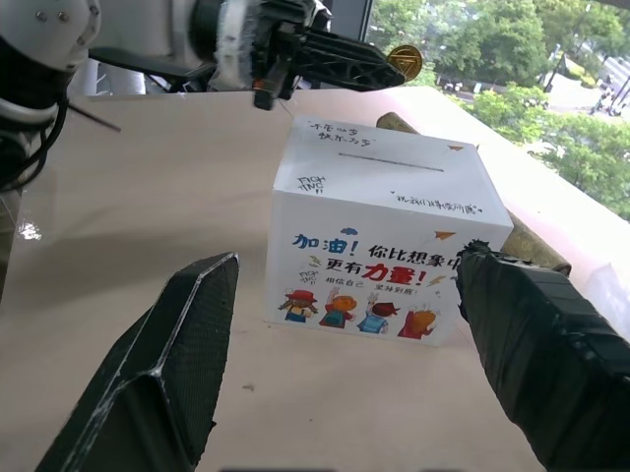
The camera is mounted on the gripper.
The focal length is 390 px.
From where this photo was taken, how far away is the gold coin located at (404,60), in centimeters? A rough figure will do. 30 centimeters, roughly.
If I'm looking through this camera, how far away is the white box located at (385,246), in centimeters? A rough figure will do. The camera is 30 centimeters from the white box located at (385,246).
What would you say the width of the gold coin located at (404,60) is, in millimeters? Around 19 millimeters across.
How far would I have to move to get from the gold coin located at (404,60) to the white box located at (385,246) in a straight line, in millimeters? The distance is about 145 millimeters.
